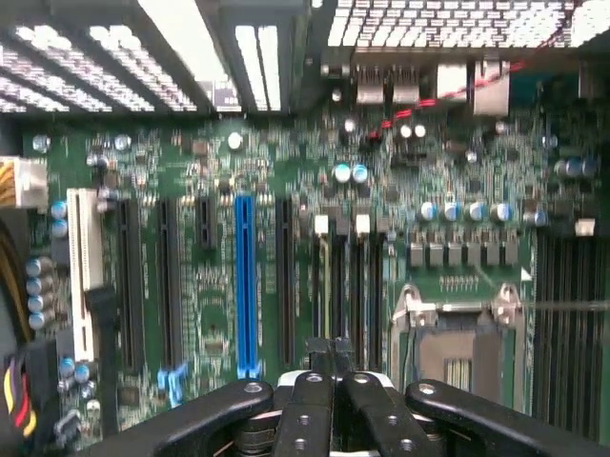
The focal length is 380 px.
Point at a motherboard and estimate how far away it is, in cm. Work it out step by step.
Pixel: (244, 237)
Endpoints: (31, 287), (536, 257)
Apparent size = √((536 - 31)² + (287 - 257)²) = 506 px
True size ≈ 27.1 cm
Distance from the camera = focal length · true size / apparent size = 380 · 27.1 / 506 = 20.4 cm
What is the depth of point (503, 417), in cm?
8.7
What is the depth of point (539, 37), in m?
0.154
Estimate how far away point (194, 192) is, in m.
0.199
